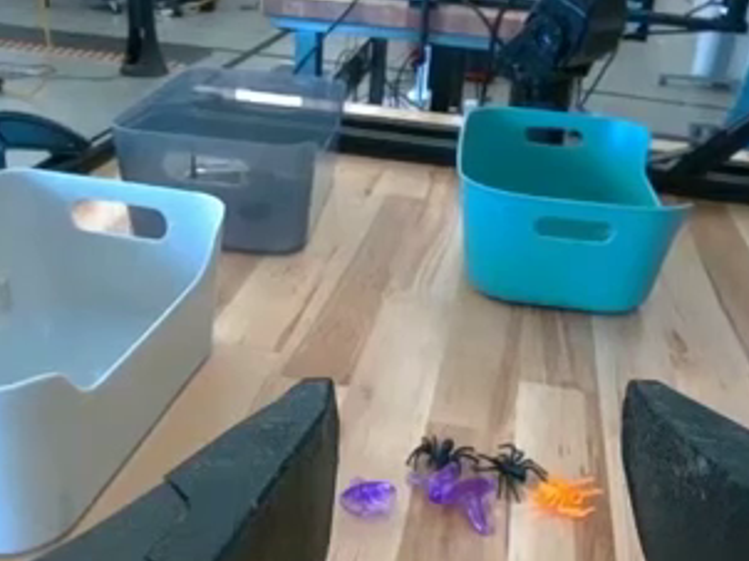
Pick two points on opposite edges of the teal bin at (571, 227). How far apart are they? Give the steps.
True span ≈ 12.9 cm
Opposite edges: (463, 200), (681, 223)
Apparent span = √((681 - 463)² + (223 - 200)²) = 219 px
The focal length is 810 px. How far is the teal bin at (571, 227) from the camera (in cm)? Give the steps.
Depth = focal length × true span / apparent span = 810 × 12.9 / 219 = 47.7 cm
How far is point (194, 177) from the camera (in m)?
0.522
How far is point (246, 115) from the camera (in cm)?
65.1
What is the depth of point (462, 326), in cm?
49.1
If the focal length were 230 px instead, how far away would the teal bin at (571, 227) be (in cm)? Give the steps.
Depth = focal length × true span / apparent span = 230 × 12.9 / 219 = 13.5 cm
